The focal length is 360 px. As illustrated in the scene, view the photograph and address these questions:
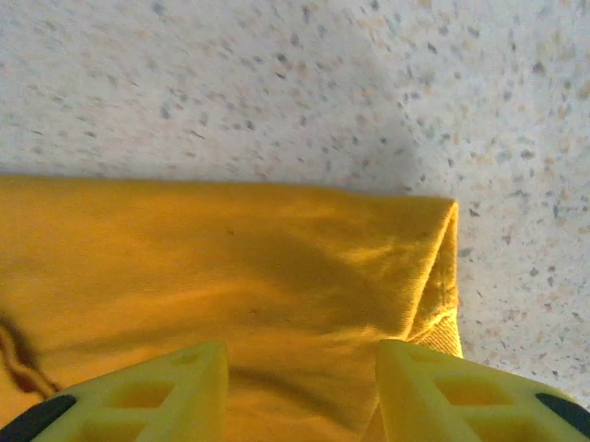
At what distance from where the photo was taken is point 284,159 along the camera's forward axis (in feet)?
0.410

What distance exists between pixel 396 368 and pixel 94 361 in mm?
133

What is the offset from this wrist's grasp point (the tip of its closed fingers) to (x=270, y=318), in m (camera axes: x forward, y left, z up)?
(0.037, 0.011, 0.001)

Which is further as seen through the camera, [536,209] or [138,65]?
[138,65]

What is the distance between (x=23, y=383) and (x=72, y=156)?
0.104 metres

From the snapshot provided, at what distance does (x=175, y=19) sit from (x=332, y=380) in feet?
0.460

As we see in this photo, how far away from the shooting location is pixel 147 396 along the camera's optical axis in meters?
0.073

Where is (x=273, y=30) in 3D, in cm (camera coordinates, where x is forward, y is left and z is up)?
(12.0, 0.8, 6.5)

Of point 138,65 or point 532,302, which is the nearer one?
point 532,302

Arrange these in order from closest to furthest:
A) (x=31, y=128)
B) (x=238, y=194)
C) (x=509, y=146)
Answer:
(x=509, y=146) → (x=238, y=194) → (x=31, y=128)

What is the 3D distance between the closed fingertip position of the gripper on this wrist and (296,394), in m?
0.046

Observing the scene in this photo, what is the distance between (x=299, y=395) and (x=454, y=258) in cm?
7.3

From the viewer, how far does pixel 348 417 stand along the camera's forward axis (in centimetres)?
12.6

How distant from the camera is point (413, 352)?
3.20 inches

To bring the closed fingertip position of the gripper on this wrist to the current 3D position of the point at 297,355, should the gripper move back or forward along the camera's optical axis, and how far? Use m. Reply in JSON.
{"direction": "forward", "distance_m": 0.036}

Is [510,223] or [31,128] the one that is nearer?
[510,223]

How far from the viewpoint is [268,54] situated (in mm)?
121

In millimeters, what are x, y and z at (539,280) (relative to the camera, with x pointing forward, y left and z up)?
(110, -75, -17)

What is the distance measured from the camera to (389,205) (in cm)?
11.7

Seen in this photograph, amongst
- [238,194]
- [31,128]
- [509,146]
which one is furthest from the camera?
[31,128]

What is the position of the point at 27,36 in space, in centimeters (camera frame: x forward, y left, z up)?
(14.4, 10.8, 7.6)

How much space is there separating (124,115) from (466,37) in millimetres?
121

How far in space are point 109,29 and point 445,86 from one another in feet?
0.404

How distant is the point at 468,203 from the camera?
11.2cm

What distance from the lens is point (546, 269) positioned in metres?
0.109

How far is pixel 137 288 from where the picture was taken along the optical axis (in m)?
0.141

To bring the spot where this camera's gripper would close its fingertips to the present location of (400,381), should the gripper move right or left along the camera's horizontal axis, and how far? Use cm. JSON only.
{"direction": "right", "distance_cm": 2.0}
